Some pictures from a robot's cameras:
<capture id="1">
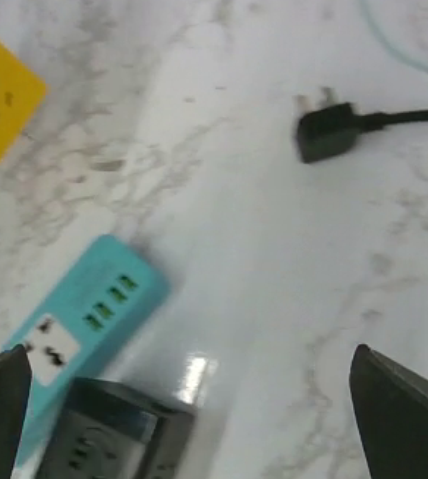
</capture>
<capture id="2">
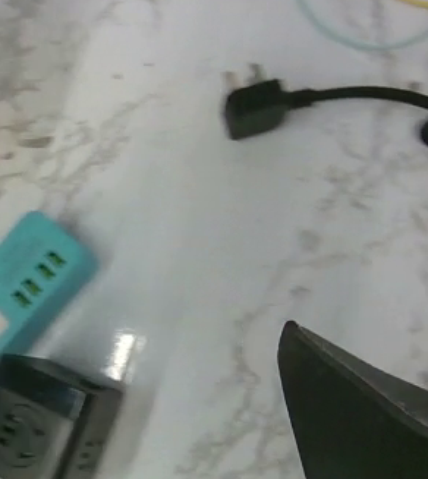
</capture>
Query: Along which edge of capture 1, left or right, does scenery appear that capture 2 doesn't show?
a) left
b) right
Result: a) left
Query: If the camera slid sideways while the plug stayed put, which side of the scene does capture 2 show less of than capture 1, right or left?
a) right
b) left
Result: b) left
